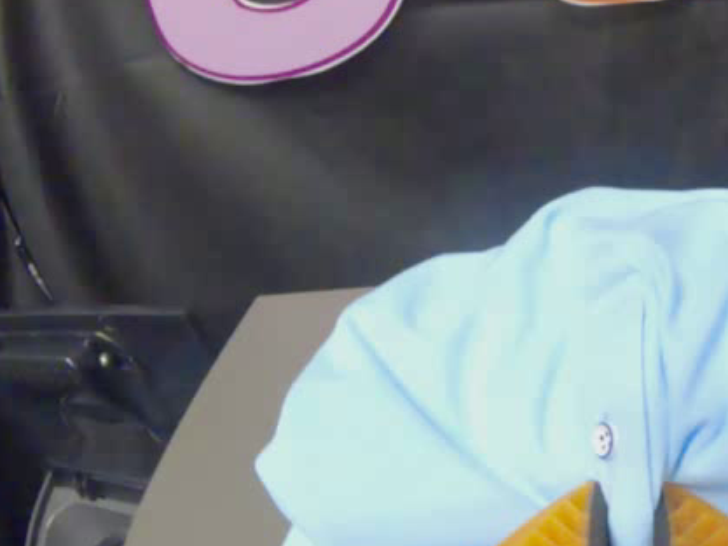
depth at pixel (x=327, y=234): 22.4 in.
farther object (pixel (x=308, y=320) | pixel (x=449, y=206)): Pixel (x=449, y=206).
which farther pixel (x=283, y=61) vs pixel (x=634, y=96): Pixel (x=283, y=61).
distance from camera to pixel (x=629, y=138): 16.1 in.
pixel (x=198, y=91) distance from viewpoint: 20.5 in.
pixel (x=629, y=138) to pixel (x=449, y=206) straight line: 6.8 in.
